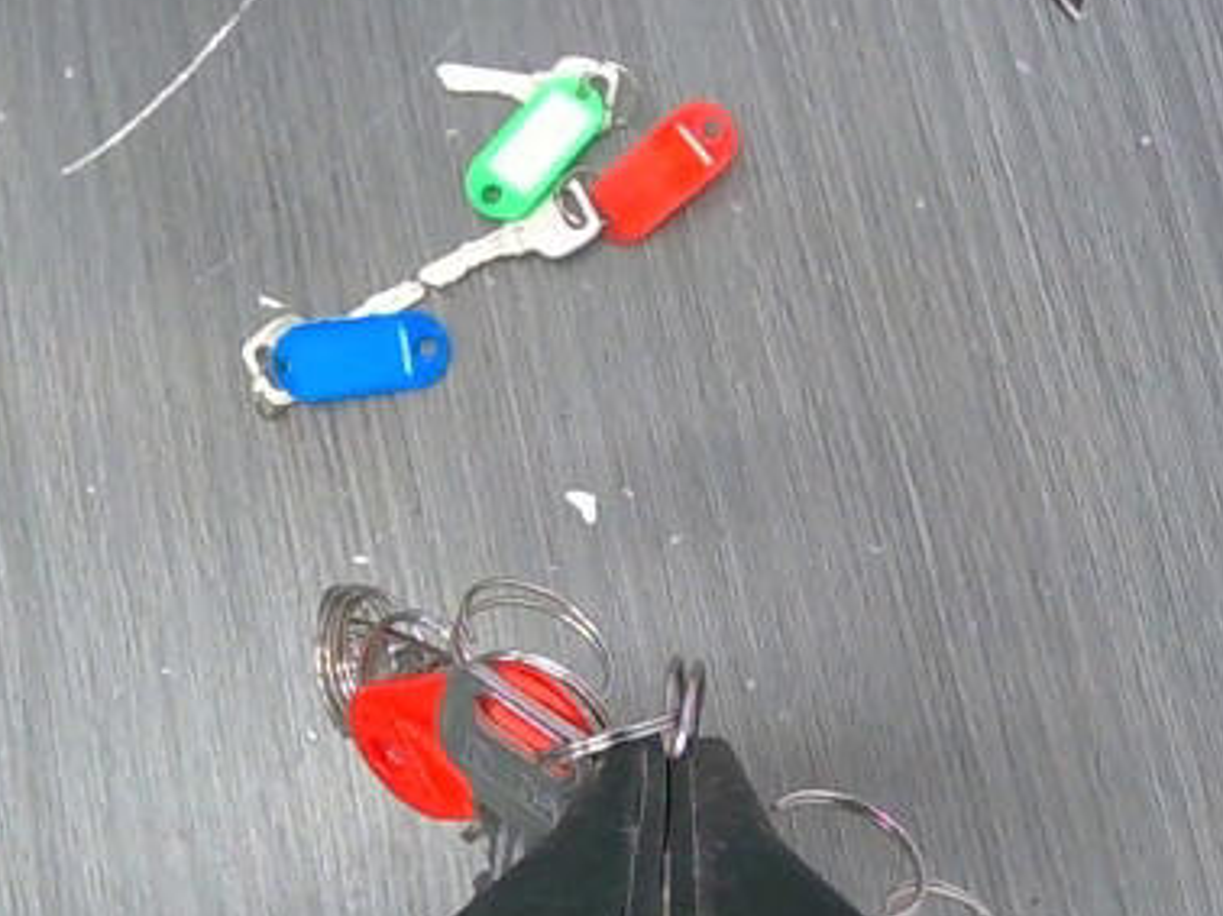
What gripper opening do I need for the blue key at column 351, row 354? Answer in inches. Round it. about 1 inch
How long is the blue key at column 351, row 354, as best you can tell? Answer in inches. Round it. about 2 inches
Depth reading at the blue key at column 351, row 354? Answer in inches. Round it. about 14 inches
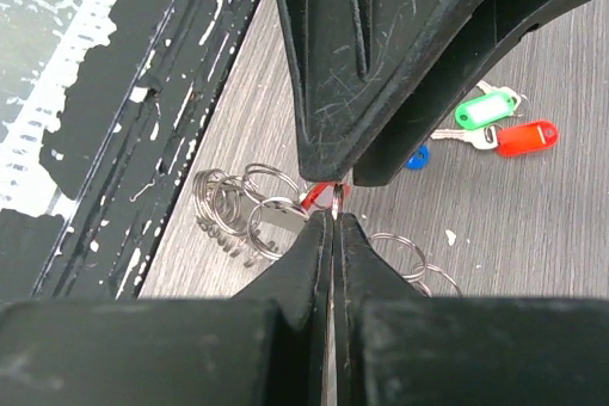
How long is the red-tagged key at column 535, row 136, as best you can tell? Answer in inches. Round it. about 2 inches
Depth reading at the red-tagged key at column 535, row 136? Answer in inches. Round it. about 14 inches
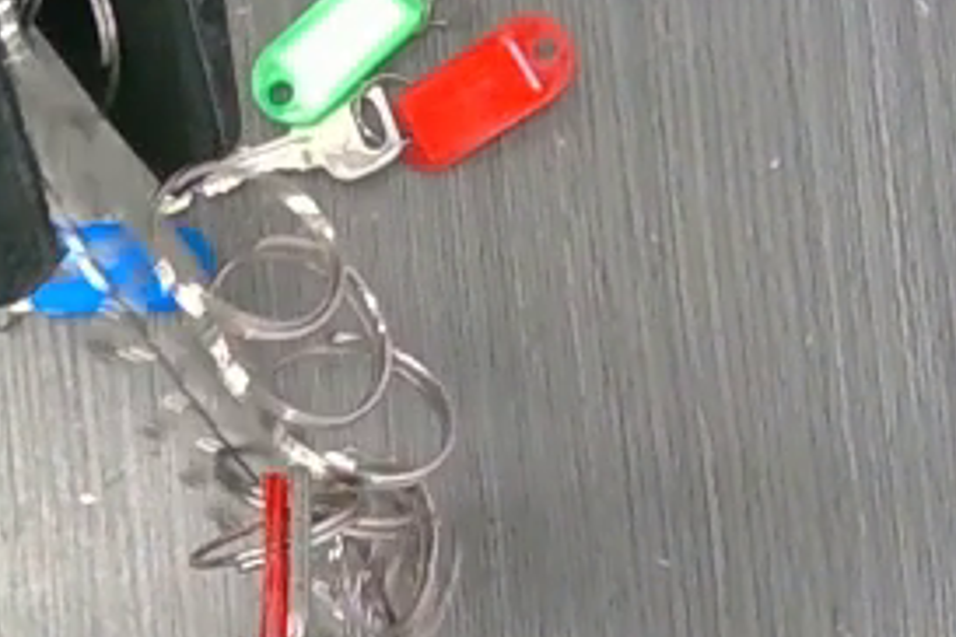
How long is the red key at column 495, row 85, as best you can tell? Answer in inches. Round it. about 2 inches
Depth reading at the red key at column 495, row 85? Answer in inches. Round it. about 13 inches
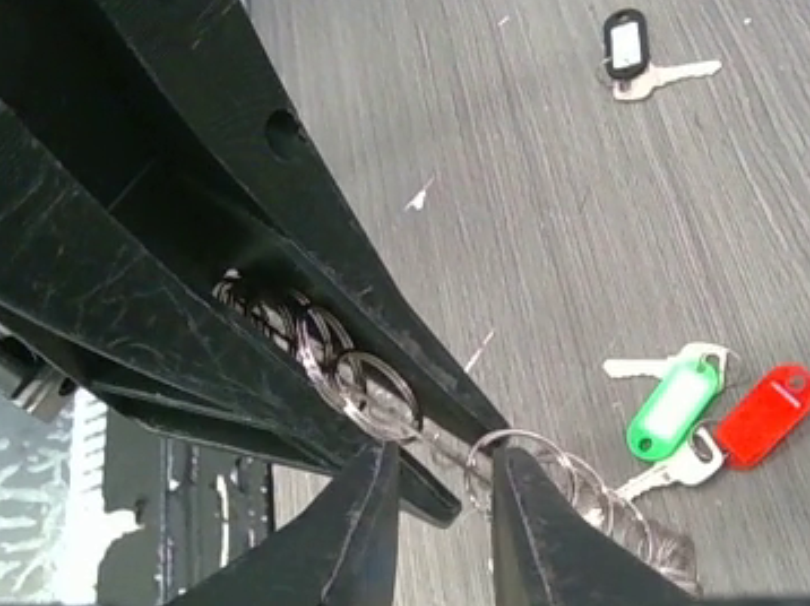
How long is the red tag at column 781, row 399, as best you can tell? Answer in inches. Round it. about 2 inches
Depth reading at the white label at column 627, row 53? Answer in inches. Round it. about 18 inches
